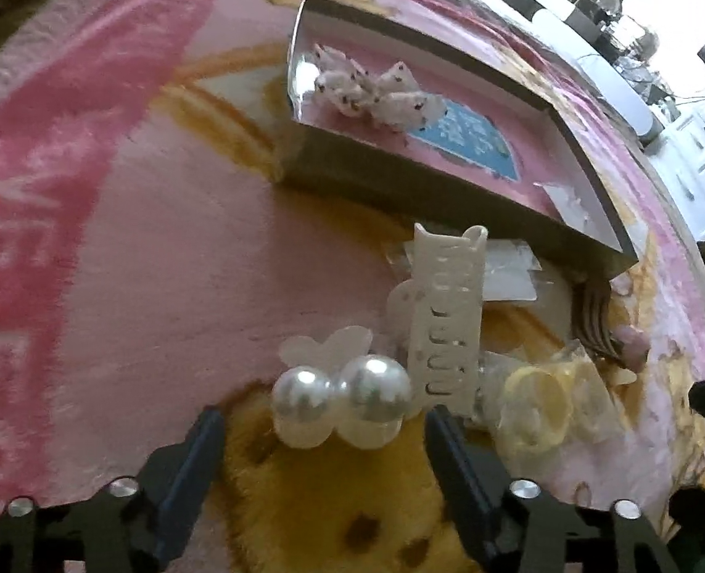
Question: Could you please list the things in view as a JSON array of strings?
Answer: ["patterned pink and golden-brown blanket", "open box", "white speckled bow-like fabric item", "blue card", "piece with two pearly beads", "pale slotted plastic piece", "yellow ring in clear plastic", "brown toothed item", "dark gripper jaws"]

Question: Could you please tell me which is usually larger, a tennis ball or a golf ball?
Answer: A tennis ball.

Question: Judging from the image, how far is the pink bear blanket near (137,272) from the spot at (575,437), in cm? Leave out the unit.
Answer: 19.4

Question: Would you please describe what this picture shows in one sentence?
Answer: An open gripper with dark jaws is over a patterned pink and golden-brown blanket, where a piece with two large pearly beads, a pale slotted plastic piece, a yellow ring in clear plastic and an open box holding a speckled bow-like item are laid out.

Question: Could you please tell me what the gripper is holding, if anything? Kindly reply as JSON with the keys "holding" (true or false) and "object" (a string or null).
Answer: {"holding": false, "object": null}

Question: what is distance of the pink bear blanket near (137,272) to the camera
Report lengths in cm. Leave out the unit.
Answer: 13.5

